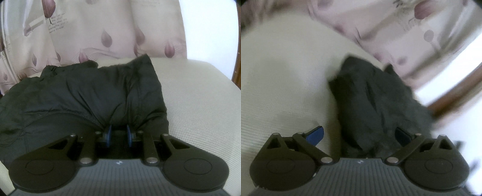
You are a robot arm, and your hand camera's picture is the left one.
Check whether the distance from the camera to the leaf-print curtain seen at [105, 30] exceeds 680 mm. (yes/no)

no

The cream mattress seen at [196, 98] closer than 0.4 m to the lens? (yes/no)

yes

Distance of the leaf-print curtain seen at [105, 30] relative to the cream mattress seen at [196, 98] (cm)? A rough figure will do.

approximately 44 cm

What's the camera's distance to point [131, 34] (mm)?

approximately 428 mm

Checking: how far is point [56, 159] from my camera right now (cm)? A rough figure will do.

approximately 5 cm

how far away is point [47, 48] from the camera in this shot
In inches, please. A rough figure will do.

approximately 20 in

